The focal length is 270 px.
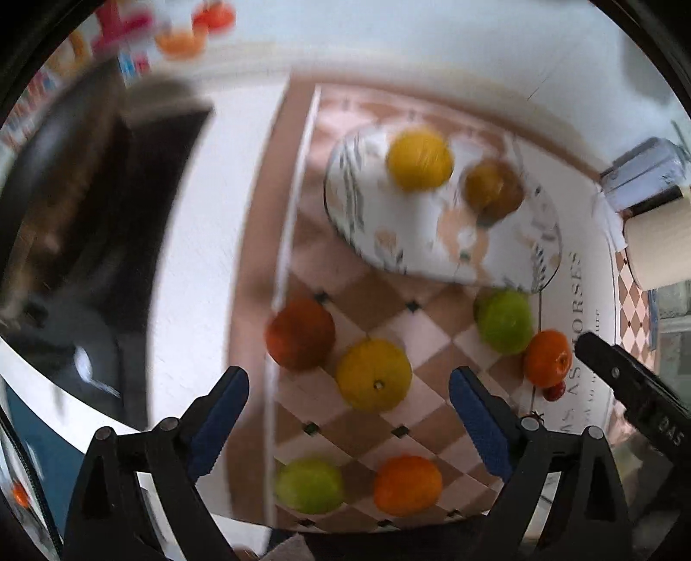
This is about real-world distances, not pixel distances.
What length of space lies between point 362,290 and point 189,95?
0.377m

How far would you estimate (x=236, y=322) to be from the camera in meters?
0.225

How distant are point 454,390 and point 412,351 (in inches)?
5.25

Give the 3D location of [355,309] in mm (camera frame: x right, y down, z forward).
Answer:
(7, 15, 236)

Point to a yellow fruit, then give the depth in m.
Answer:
[374,373], 0.179 m

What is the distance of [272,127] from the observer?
0.254 m

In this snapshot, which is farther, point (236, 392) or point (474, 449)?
point (474, 449)

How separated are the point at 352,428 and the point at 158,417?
204 millimetres

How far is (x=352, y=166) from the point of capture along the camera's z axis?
0.779 ft

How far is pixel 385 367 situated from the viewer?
182mm

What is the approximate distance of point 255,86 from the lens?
0.860 feet

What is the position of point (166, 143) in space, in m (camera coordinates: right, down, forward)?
(-0.229, -0.188, 0.236)

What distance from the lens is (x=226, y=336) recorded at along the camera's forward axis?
8.73 inches

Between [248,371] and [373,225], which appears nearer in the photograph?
[248,371]

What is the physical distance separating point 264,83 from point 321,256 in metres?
0.268

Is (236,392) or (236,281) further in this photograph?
(236,281)

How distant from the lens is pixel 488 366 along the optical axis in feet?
0.794

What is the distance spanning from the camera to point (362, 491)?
0.213 meters
